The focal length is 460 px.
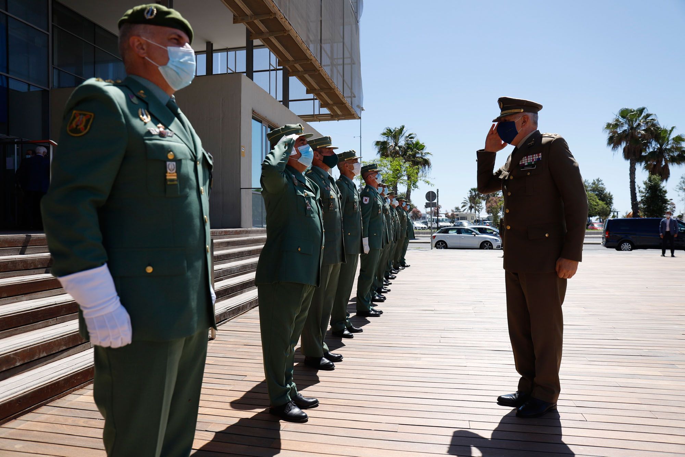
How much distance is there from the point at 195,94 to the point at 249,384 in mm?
9900

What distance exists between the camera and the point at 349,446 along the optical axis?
110 inches

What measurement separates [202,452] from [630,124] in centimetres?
3886

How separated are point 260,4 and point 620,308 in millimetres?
9596

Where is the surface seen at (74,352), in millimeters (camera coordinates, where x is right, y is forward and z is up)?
(-2184, 3771, -1010)

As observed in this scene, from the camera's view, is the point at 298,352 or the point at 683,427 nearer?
the point at 683,427

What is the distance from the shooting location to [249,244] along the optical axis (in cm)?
973

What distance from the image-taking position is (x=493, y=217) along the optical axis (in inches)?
2857

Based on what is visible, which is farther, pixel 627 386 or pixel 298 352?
pixel 298 352

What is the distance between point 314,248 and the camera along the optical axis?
334 cm

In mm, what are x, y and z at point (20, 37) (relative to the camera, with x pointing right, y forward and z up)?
(-7366, 10570, 4350)

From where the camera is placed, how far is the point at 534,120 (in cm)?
346

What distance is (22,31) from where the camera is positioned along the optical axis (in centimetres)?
1062

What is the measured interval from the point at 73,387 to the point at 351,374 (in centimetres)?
223

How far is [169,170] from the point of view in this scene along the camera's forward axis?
1668mm

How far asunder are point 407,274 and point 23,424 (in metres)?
10.0

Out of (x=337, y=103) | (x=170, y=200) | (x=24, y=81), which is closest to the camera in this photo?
(x=170, y=200)

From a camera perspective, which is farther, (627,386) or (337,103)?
(337,103)

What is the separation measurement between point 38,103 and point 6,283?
976 cm

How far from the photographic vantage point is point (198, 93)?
12.0 meters

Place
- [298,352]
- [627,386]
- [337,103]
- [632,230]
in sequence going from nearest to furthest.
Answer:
[627,386] → [298,352] → [337,103] → [632,230]

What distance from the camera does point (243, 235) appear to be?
10539 mm

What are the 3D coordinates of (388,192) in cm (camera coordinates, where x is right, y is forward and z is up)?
(108, 1087, 84)
